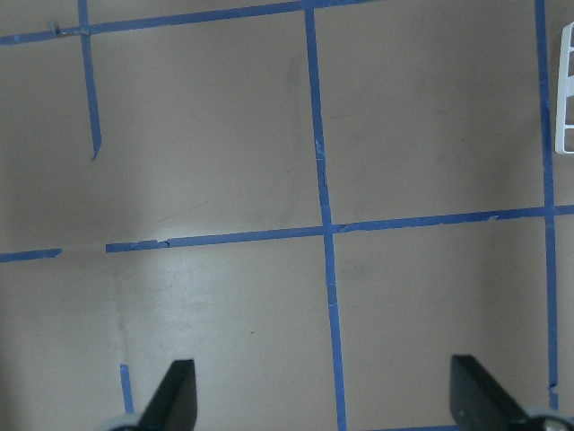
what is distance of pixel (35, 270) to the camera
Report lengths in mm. roughly 475 mm
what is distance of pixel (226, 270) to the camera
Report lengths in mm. roughly 466 mm
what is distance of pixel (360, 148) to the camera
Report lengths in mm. roughly 447 mm
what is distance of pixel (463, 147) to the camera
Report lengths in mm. roughly 443 mm
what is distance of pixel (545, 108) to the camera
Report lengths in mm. roughly 435 mm
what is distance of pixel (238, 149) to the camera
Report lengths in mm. roughly 453 mm
